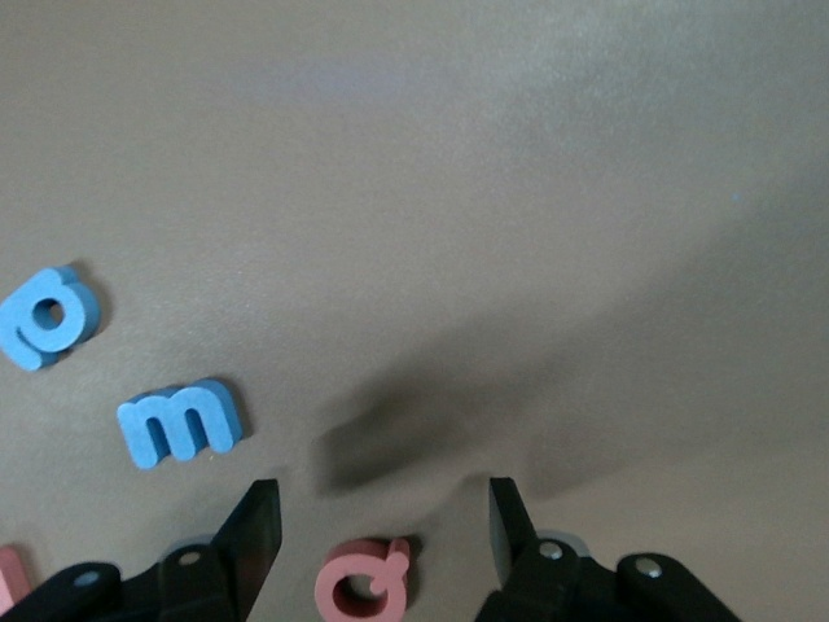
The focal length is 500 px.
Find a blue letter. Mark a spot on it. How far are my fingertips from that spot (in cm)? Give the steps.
Where the fingertips would meet: at (384, 495), depth ≈ 16.4 cm
Blue letter: at (165, 421), depth ≈ 16.3 cm
Forward = object depth - fingertip depth = 16.3 - 16.4 = -0.1 cm
Right of the fingertips ≈ -7.2 cm
Down from the fingertips ≈ -2.4 cm
Distance = √(forward² + right² + down²) = √((-0.1)² + (-7.2)² + (-2.4)²) = 7.6 cm
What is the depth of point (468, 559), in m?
0.174
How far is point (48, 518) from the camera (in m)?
0.181
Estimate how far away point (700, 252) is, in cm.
15.1
